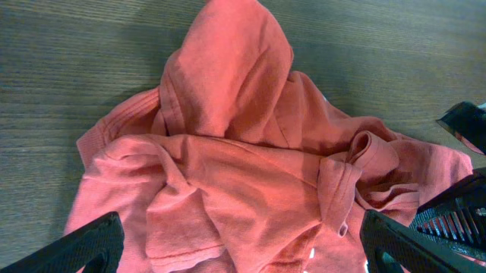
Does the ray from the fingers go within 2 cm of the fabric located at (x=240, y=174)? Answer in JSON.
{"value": false}
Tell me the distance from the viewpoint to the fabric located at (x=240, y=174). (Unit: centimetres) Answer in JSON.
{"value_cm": 18.1}
